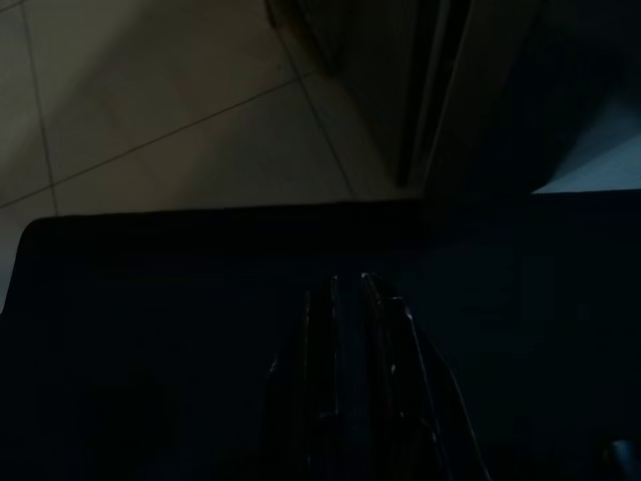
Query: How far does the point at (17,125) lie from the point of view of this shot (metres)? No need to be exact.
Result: approximately 0.96 metres
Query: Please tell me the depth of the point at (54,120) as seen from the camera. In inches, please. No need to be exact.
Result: approximately 37 inches
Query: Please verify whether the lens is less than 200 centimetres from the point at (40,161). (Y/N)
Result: Y
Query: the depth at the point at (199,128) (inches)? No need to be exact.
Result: approximately 35 inches
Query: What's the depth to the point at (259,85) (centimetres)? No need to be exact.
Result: approximately 89 centimetres
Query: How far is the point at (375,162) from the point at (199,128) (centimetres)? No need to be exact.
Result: approximately 39 centimetres
